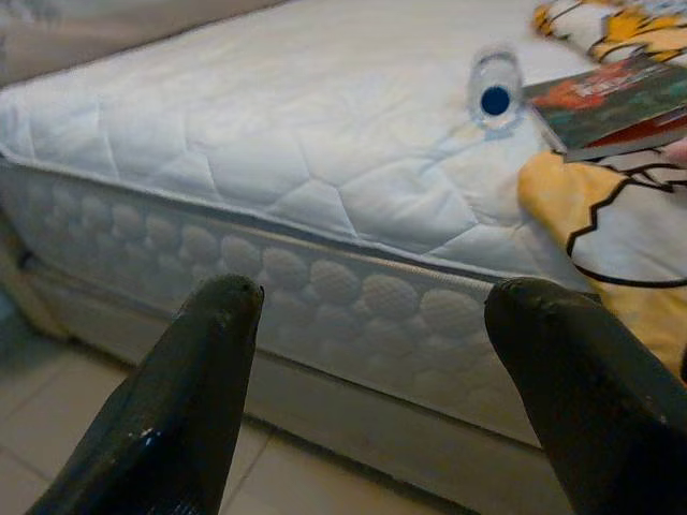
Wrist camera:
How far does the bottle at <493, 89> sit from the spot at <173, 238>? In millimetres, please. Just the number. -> 426
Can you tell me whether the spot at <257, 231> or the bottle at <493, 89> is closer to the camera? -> bottle at <493, 89>
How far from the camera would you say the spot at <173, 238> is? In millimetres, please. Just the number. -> 578
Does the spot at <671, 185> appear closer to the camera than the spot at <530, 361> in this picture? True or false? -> false
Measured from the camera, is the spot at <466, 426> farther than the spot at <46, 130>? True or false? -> false
